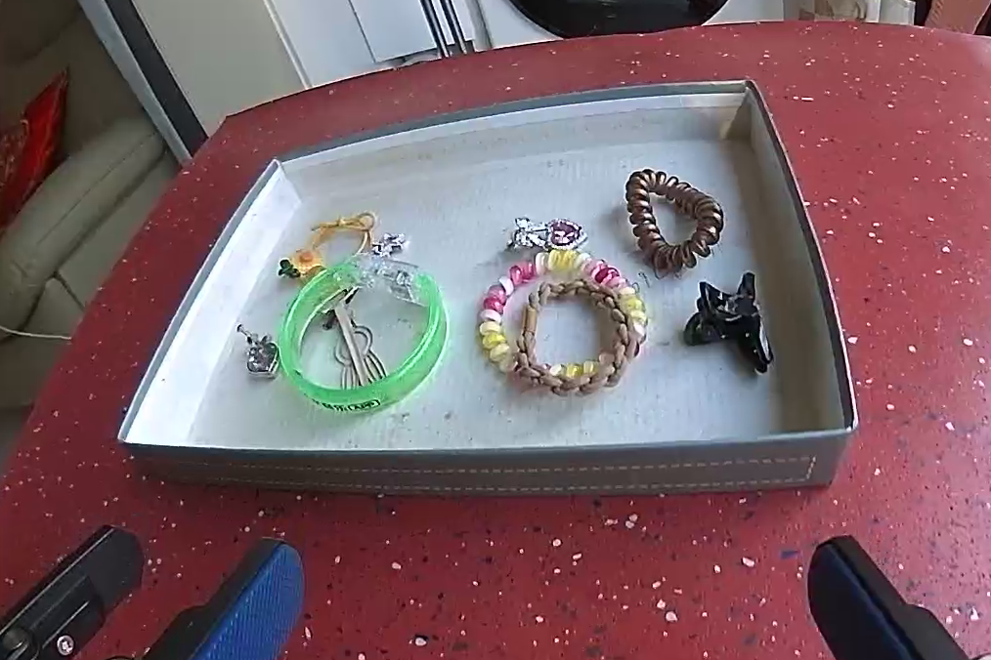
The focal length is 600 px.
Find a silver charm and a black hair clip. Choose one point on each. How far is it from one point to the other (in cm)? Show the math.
Silver charm: at (561, 232), depth ~ 26.0 cm
Black hair clip: at (729, 316), depth ~ 20.5 cm
Offset across the image ~ 7.2 cm
Depth offset = 26.0 - 20.5 = 5.5 cm
Straight-line distance = sqrt(offset across the image**2 + depth offset**2) = sqrt(7.2**2 + 5.5**2) = 9.1 cm
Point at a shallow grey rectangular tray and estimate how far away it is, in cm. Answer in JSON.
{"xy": [692, 417], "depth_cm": 20.5}
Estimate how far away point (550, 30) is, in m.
1.072
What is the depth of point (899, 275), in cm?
22.6
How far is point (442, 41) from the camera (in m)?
0.917
